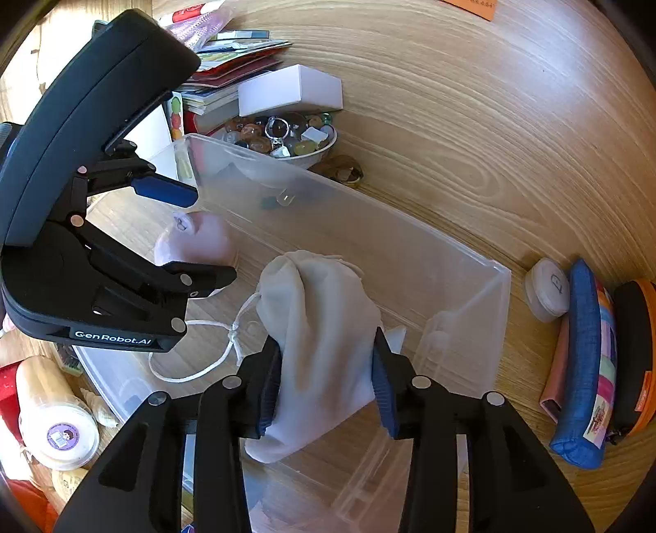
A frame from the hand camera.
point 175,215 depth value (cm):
13.5
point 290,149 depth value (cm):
19.1
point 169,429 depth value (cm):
5.4
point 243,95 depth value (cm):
17.5
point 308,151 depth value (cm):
19.2
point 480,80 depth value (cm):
12.9
